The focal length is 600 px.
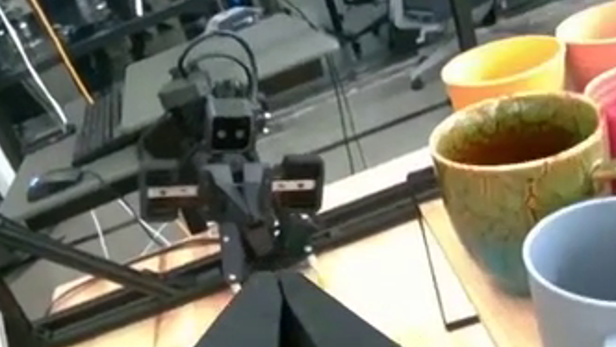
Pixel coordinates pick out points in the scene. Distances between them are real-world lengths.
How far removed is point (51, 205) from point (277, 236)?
0.622 m

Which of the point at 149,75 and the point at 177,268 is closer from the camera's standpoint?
the point at 177,268

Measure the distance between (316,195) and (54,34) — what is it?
3.249m

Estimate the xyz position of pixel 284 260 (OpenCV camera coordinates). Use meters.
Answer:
(-0.034, 0.117, 0.808)

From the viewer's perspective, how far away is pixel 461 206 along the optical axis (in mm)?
391

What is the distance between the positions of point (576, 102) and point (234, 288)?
0.523 meters

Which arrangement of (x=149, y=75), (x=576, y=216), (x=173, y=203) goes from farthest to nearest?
(x=149, y=75) > (x=173, y=203) > (x=576, y=216)

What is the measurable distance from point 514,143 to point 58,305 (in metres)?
0.723

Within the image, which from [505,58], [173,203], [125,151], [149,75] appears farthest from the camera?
[149,75]

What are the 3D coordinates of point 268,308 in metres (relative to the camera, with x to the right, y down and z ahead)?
(-0.006, 0.020, 0.086)

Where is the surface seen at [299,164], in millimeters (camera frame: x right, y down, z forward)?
(-11, -9, 637)

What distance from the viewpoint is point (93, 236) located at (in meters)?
2.714

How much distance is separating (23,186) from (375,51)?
2.809 metres

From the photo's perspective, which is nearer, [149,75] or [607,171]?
[607,171]

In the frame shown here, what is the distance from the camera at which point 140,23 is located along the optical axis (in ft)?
11.153

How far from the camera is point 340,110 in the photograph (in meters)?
3.617

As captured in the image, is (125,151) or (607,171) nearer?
(607,171)

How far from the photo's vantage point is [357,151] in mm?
3075

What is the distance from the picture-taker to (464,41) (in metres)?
2.865

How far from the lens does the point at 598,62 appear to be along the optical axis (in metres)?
0.450

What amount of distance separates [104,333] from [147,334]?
80mm

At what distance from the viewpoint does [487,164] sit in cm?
43.8

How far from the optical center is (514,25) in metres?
3.657
